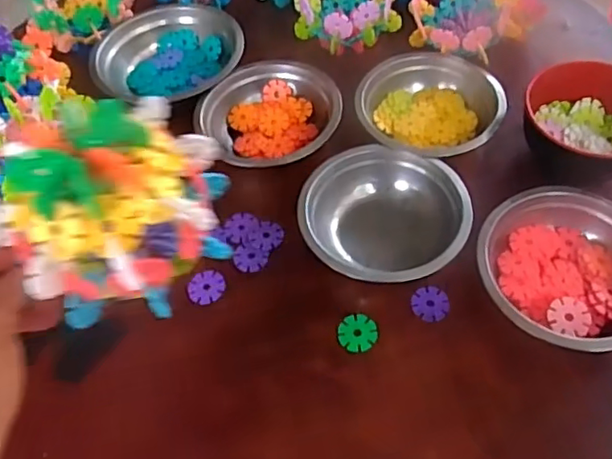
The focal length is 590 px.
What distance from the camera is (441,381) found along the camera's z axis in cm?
45.5

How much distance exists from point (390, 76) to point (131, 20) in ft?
0.990

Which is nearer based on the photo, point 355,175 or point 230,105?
point 355,175

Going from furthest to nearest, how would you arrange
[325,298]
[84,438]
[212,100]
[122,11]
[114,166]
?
[122,11], [212,100], [325,298], [84,438], [114,166]

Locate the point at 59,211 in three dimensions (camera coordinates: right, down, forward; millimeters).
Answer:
(-122, -10, 296)

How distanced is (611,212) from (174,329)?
37.7 centimetres

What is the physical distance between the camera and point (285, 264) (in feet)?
1.731

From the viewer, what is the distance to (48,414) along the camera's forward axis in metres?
0.452

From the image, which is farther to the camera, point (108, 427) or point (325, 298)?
point (325, 298)

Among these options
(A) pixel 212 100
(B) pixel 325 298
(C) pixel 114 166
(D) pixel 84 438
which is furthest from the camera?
(A) pixel 212 100

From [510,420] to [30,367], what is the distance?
37.9 centimetres

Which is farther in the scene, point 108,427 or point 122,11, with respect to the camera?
point 122,11

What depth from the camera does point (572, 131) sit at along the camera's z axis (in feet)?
1.776

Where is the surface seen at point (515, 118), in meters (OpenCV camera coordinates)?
(0.206, -0.110, 0.562)

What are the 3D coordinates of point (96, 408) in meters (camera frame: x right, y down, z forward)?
(-0.158, 0.134, 0.459)

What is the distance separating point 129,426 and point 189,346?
7.2 centimetres

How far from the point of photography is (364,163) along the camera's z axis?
50.9cm

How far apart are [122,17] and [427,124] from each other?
372 millimetres

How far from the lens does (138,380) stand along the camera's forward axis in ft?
1.543

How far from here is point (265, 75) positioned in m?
0.598

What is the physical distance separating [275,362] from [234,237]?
12.8 cm

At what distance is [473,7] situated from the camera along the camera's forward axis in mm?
639

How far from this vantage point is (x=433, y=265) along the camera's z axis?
1.571 ft
